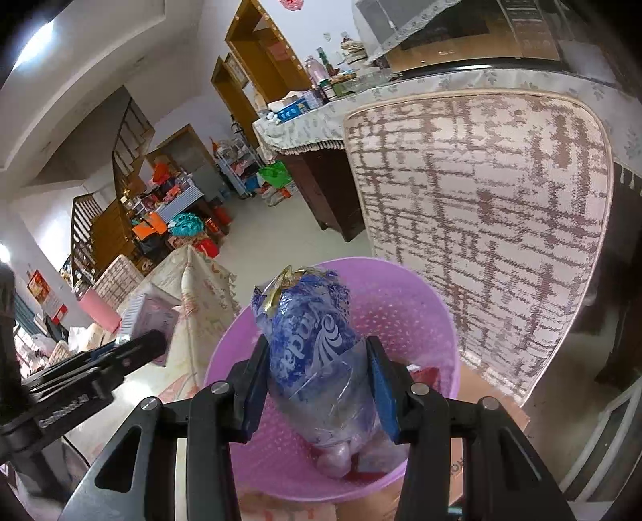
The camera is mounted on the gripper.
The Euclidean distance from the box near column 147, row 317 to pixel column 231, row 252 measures 254 cm.
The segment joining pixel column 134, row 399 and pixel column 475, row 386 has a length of 52 cm.
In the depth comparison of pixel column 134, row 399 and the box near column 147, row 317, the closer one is the box near column 147, row 317.
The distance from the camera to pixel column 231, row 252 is 254 cm.
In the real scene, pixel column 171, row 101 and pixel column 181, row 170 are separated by 150 cm, point to point.
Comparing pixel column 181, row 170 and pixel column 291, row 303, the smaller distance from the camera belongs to pixel column 291, row 303.
